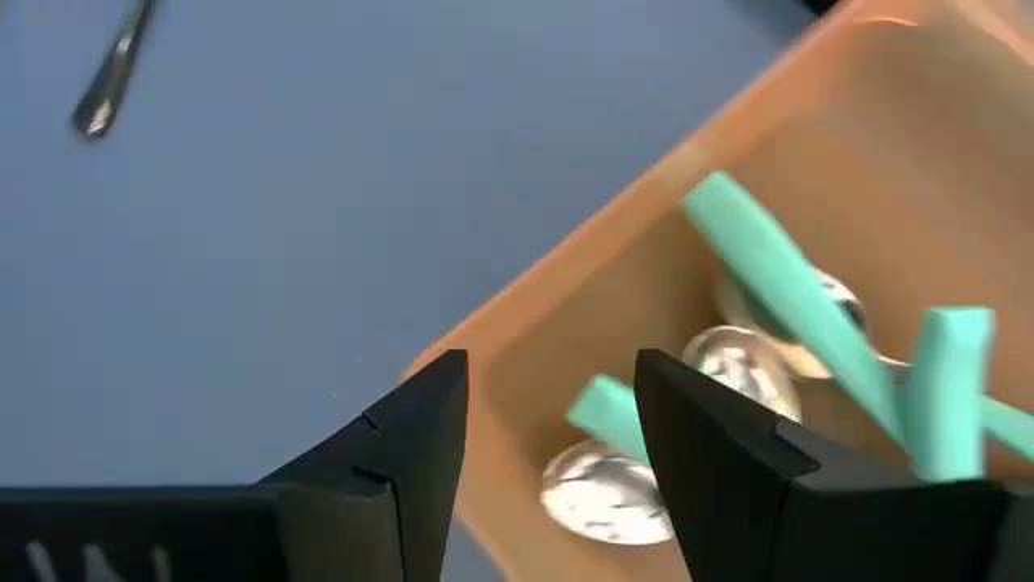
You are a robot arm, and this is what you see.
Q1. Work out how far the teal handle seen at column 745, row 235 is from the camera's viewpoint.
A1. approximately 0.171 meters

Q2. From the image, estimate how long the teal handle seen at column 745, row 235 really is.
A2. approximately 0.098 meters

Q3. What's the actual width across the teal handle seen at column 745, row 235?
A3. approximately 0.016 meters

Q4. From the camera, how far is the dark thin-handled spoon seen at column 94, row 113?
A4. approximately 0.231 meters

